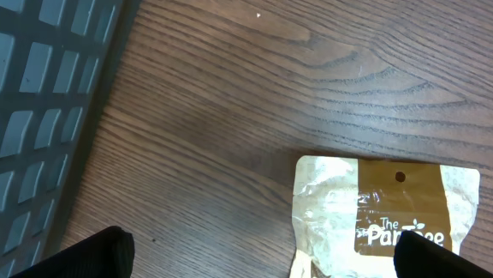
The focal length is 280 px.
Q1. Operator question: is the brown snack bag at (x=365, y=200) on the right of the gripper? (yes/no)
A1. Yes.

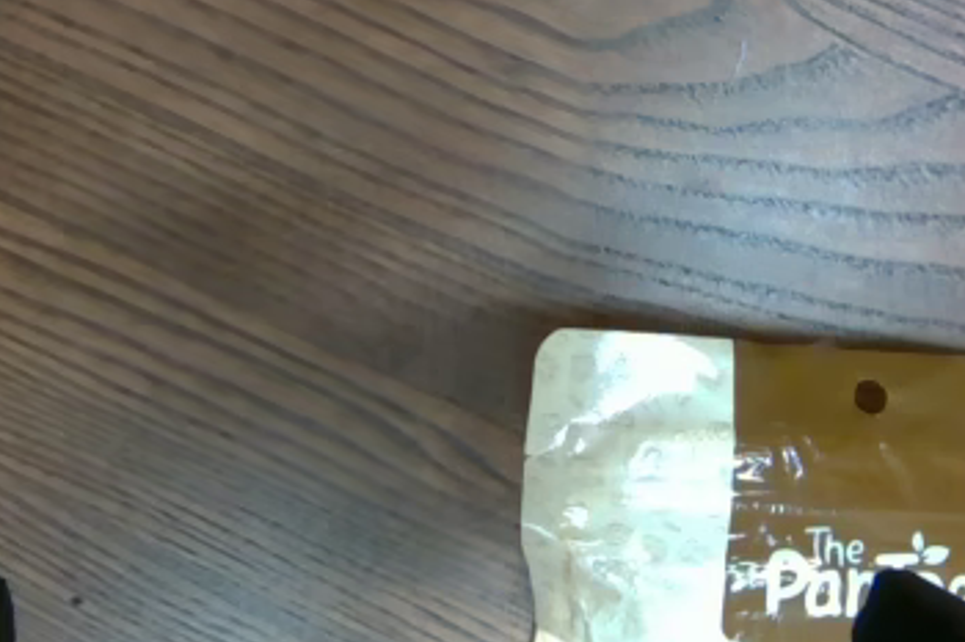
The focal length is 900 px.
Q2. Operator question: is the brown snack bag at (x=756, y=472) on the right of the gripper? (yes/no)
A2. Yes.

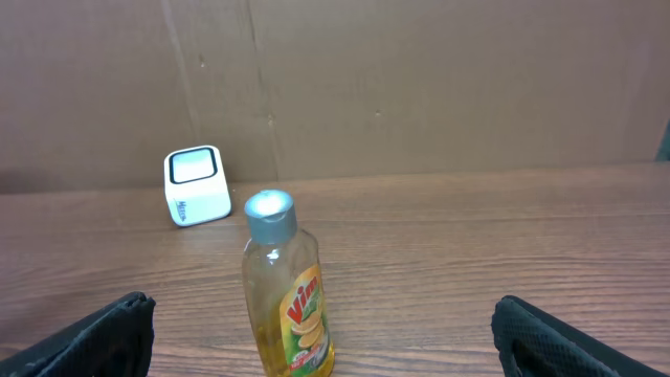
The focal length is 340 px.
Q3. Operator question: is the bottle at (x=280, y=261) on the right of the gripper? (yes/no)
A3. No.

